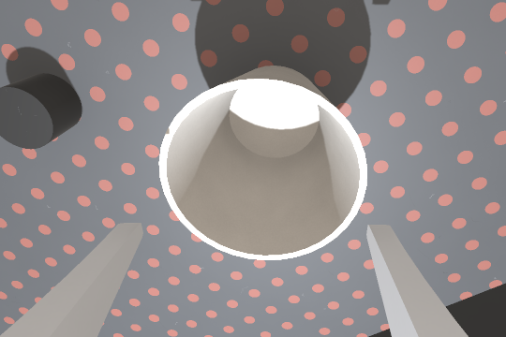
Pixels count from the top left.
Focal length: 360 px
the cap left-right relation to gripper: Left
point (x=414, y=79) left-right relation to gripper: Right
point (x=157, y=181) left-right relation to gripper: Left
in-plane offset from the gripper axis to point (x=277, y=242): Right 0.7 centimeters, down 4.1 centimeters
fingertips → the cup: 10.6 centimeters
